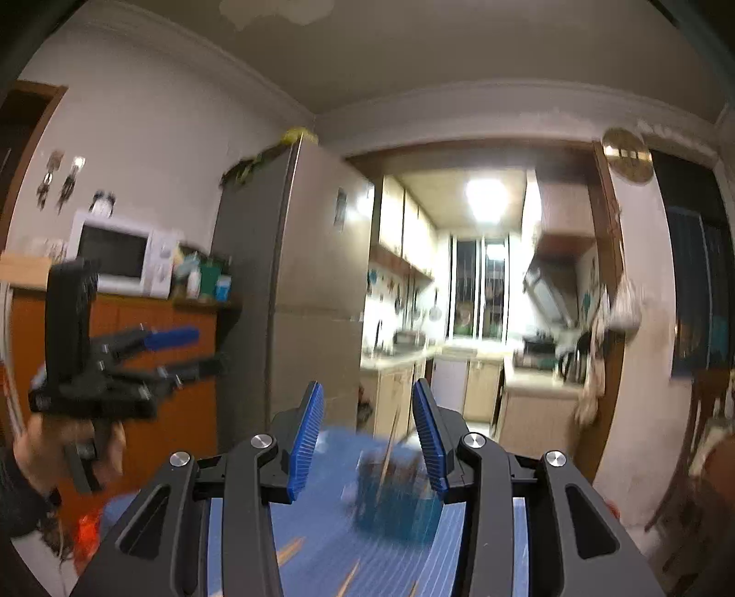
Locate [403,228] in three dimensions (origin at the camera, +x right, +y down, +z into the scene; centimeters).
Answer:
(32.6, -74.8, 240.6)

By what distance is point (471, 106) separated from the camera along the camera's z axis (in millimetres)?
1267

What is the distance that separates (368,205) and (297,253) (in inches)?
22.14

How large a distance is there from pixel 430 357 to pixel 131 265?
8.994 feet

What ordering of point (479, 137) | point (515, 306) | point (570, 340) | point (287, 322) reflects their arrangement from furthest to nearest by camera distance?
point (515, 306) > point (570, 340) > point (479, 137) > point (287, 322)

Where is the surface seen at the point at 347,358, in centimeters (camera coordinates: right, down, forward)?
(-8.7, 21.1, 128.9)

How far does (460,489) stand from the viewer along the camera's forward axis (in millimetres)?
64

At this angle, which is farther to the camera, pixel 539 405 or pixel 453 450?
pixel 539 405

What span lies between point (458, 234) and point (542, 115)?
2424 millimetres

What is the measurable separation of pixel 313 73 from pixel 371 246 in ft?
4.492

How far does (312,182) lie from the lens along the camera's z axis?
102.3 centimetres

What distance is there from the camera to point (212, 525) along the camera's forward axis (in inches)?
12.69

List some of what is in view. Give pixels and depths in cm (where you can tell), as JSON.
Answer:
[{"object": "tall fridge", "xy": [294, 299], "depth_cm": 100.0}, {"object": "microwave", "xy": [124, 257]}, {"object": "orange cabinet", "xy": [170, 429], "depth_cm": 78.0}]

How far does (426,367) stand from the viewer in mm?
2894

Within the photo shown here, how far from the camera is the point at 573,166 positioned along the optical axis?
1.152 meters

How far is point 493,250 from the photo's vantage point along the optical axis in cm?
329.5

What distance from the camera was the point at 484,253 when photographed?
10.972 ft

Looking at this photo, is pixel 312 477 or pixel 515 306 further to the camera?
pixel 515 306
